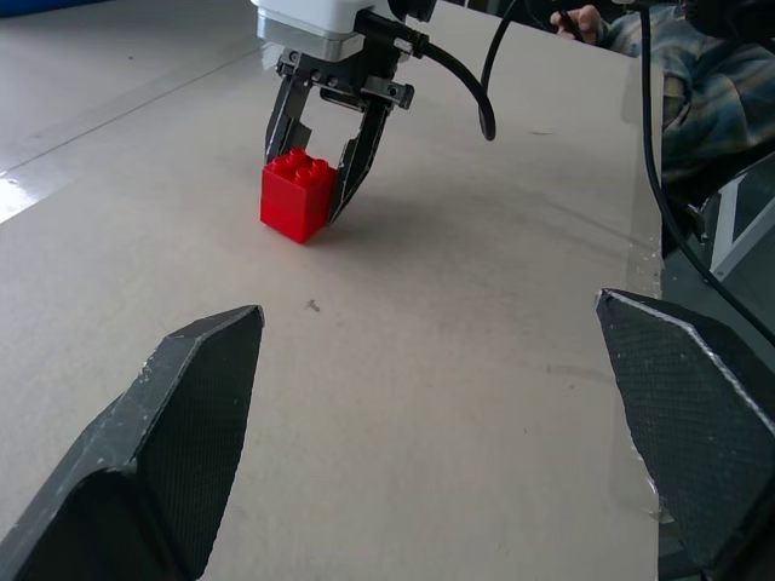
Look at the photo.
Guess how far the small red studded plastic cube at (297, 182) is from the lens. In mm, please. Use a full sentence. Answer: The estimated depth of the small red studded plastic cube at (297, 182) from the camera is 253 millimetres.
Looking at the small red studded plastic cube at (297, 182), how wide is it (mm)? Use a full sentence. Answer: The small red studded plastic cube at (297, 182) measures 38 millimetres across.
